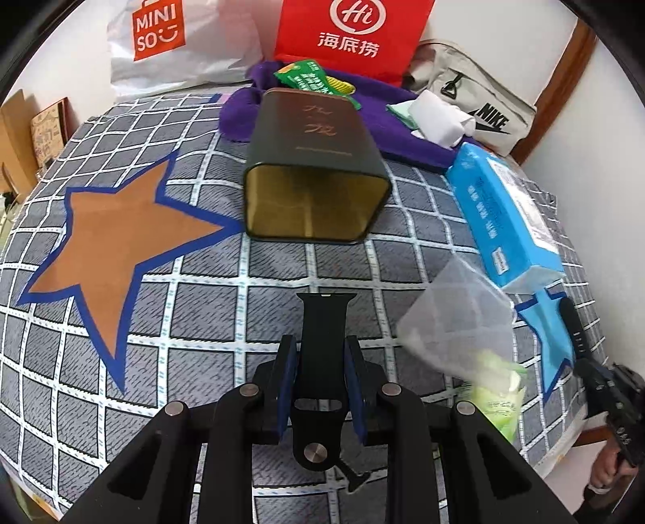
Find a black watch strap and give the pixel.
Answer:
(325, 323)

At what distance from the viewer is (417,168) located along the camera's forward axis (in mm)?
244

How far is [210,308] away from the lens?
5.01 inches

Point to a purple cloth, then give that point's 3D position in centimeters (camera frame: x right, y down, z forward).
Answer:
(383,121), at (9.0, -21.9, 28.4)

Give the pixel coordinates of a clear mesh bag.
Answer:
[452, 310]

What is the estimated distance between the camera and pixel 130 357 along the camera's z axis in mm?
102

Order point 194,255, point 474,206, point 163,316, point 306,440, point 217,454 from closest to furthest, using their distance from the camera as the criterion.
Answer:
point 217,454 → point 306,440 → point 163,316 → point 194,255 → point 474,206

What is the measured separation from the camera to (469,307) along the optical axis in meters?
0.167

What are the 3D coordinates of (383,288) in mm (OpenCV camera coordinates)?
(43, 6, 159)

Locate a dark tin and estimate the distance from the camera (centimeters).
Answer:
[319,173], 11.4 centimeters

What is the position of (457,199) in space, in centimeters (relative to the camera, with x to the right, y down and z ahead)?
(15.4, -8.9, 23.4)

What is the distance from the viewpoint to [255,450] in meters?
0.098

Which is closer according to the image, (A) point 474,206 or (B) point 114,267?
(B) point 114,267

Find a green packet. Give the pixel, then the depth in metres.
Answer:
(311, 79), 0.219 metres

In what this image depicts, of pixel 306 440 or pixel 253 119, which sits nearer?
pixel 306 440

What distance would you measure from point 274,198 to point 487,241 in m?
0.194

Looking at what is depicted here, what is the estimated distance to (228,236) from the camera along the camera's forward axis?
0.493 feet

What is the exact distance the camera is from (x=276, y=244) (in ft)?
0.512

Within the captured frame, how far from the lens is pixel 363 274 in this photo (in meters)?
0.160

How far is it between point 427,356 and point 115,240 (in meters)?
0.226

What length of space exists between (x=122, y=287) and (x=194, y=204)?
7.6cm

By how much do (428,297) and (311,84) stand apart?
0.839 ft
